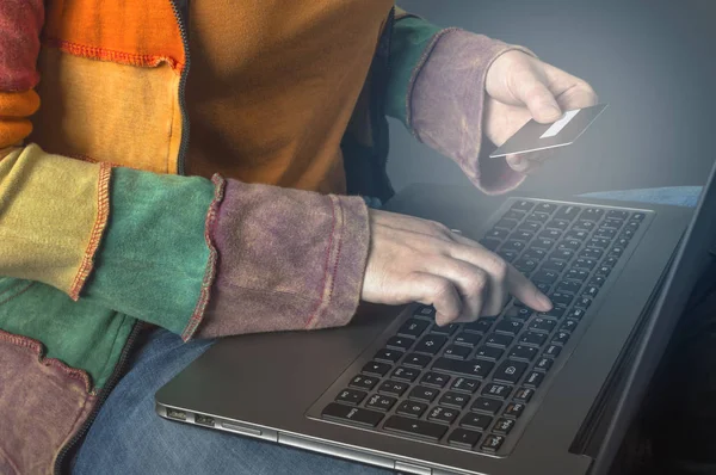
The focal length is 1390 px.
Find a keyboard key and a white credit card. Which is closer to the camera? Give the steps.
Keyboard key: at (351, 414), depth ~ 82.0 cm
White credit card: at (550, 133), depth ~ 106.7 cm
Compare the depths: 82.0 < 106.7
Answer: keyboard key
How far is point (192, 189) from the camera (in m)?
0.904
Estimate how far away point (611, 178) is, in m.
1.572
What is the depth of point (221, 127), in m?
1.050
